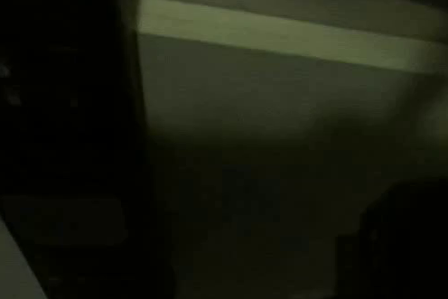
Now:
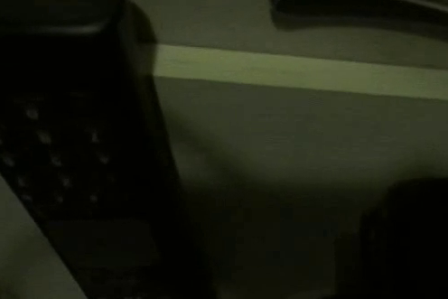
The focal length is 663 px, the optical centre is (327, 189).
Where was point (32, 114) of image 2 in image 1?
[0, 70]
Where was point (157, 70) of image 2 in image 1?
[142, 27]
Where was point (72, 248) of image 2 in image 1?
[27, 224]
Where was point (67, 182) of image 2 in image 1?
[31, 151]
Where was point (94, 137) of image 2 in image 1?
[70, 100]
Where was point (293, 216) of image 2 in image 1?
[268, 192]
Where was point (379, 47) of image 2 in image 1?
[385, 14]
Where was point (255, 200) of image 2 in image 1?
[230, 174]
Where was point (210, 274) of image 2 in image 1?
[169, 251]
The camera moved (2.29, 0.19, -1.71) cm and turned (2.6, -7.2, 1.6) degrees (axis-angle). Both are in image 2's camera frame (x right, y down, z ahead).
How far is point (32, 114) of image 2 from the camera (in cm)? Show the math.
Match in image 1: (0, 70)
Lens distortion: small
With the camera's turn undone = (0, 70) rotated by (-2.6, 7.2, -1.6) degrees = (97, 114)
Shift in x = 97 − 32 = 65 px
Pixels from centre = 97 − 327 = -230 px
Depth = (focal length × move right − pixels from centre × move ahead) / shift = (663 × 2.29 − (-230) × (-1.71)) / 65 = (1518.27 − 393.3) / 65 = 1124.97 / 65 = 17.3 cm
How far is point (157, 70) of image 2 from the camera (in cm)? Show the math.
Match in image 1: (142, 27)
Lens distortion: small
With the camera's turn undone = (142, 27) rotated by (-2.6, 7.2, -1.6) degrees = (227, 66)
Shift in x = 227 − 157 = 70 px
Pixels from centre = 227 − 327 = -100 px
Depth = (focal length × move right − pixels from centre × move ahead) / shift = (663 × 2.29 − (-100) × (-1.71)) / 70 = (1518.27 − 171) / 70 = 1347.27 / 70 = 19.2 cm
